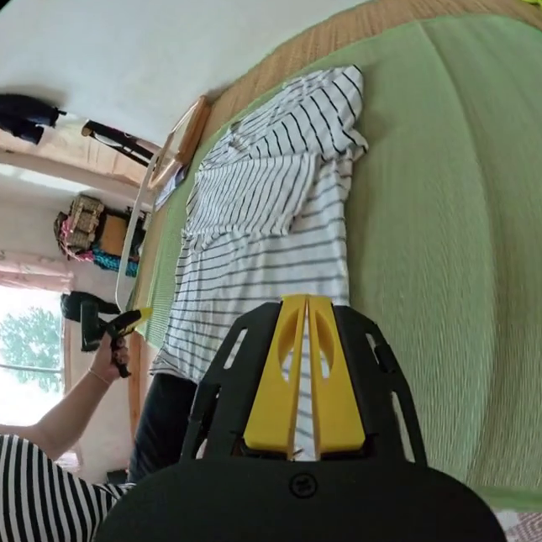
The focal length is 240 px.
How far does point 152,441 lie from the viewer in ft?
1.45

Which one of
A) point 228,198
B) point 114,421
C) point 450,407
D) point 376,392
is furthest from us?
point 114,421

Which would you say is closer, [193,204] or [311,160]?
[311,160]

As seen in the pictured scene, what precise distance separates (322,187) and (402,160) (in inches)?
4.70

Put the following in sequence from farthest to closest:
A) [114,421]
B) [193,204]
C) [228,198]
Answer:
[114,421] → [193,204] → [228,198]

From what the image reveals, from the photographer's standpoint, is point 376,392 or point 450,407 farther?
point 450,407

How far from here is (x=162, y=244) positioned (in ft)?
3.10

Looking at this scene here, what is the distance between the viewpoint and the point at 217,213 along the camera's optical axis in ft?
1.88

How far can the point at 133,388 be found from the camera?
109.57 inches

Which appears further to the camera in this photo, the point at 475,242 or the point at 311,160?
the point at 311,160

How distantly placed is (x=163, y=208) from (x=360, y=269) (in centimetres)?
109.3

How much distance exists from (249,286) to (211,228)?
9.26 inches

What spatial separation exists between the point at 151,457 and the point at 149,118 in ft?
5.06

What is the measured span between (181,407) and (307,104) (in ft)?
2.34

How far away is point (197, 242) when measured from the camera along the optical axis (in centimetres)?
63.1

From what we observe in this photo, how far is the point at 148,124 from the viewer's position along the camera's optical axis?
1184 mm

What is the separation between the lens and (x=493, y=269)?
6.11 inches

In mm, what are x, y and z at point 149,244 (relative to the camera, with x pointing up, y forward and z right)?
(142, 1125, -609)

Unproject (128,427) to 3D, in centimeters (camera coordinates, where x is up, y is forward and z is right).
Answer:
(-213.0, 263.6, -217.6)

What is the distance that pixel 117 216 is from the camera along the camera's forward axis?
2.52m

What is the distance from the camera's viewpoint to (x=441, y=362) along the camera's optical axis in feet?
0.56

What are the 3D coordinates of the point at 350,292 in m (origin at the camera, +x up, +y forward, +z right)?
(-0.024, 0.265, 0.093)

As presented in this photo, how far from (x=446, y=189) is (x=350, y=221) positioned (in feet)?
0.41
